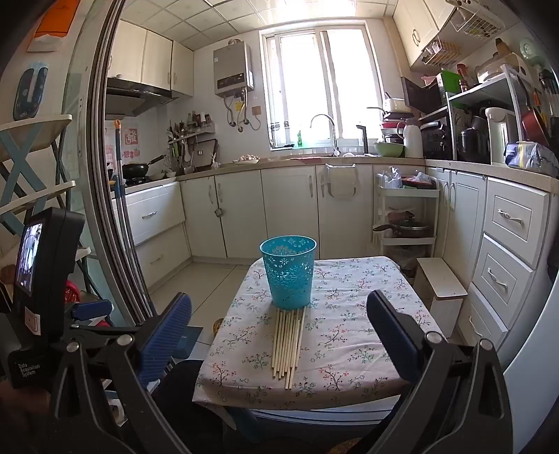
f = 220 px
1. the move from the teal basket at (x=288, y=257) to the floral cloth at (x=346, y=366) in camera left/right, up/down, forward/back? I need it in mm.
102 mm to the right; 188 mm down; 132 mm back
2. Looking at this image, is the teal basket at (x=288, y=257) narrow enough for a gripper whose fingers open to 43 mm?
no
